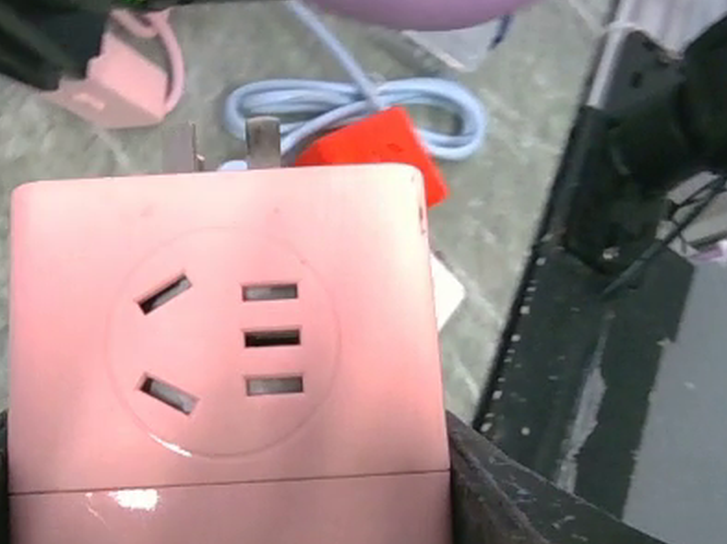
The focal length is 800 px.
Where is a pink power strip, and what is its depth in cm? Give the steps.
Pixel: (229, 439)
Edge pixels: (10, 401), (439, 377)
Size in the image = √((439 − 10)² + (401 − 377)²) = 430 px
Actual size ≈ 5.8 cm
Distance from the camera = focal length × actual size / size in the image = 800 × 5.8 / 430 = 10.8 cm
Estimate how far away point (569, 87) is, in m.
0.577
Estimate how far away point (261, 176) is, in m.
0.109
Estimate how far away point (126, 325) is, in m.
0.106
